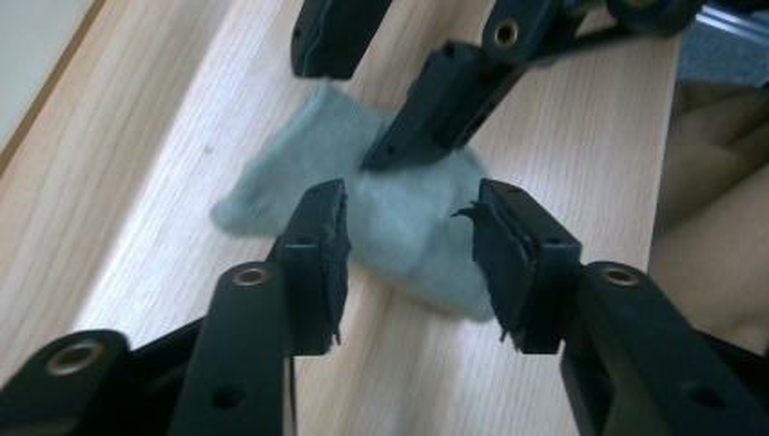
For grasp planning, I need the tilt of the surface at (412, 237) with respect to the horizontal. 10 deg
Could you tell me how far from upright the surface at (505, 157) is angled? 90 deg
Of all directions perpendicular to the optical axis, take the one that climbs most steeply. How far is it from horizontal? 14 deg
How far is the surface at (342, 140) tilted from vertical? 62 deg
